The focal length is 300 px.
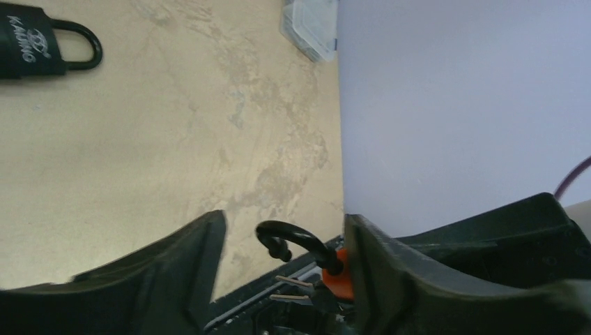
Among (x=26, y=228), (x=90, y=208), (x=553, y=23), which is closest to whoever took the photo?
(x=26, y=228)

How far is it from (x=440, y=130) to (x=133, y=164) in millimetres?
594

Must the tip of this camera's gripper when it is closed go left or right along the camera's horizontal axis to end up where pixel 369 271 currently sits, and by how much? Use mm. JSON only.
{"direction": "right", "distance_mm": 32}

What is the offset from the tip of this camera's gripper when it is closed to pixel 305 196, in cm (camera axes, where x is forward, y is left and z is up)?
(44.7, -1.9, -2.8)

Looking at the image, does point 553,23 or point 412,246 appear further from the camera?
point 553,23

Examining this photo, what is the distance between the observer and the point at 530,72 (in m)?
0.560

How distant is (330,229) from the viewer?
0.686 meters

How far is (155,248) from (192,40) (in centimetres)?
35.5

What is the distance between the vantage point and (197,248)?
107 millimetres

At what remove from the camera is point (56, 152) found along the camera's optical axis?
0.259 m

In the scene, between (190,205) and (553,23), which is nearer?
(190,205)

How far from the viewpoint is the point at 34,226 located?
246 mm

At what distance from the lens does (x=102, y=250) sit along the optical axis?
289mm

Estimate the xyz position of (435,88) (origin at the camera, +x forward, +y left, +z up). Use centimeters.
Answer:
(65.5, -29.7, 17.9)

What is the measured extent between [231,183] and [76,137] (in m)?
0.199

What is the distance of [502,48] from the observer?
58.4 cm

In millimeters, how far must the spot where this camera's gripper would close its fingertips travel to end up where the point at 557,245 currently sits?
149

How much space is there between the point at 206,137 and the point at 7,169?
199 mm

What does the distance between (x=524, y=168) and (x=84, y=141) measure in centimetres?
69.6

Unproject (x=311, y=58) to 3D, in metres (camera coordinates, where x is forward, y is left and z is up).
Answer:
(0.621, -0.024, 0.230)

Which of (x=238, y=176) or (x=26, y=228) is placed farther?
(x=238, y=176)

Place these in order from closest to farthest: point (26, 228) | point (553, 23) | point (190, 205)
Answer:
point (26, 228)
point (190, 205)
point (553, 23)

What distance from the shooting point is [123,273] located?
0.073 metres

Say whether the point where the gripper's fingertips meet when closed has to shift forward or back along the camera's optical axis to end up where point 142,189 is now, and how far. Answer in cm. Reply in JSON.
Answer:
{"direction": "forward", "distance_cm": 17.4}

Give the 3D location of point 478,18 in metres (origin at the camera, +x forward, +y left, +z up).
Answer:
(0.605, -0.364, 0.309)

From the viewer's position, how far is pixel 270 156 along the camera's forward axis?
507 mm

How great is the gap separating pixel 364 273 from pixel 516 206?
4.63 inches
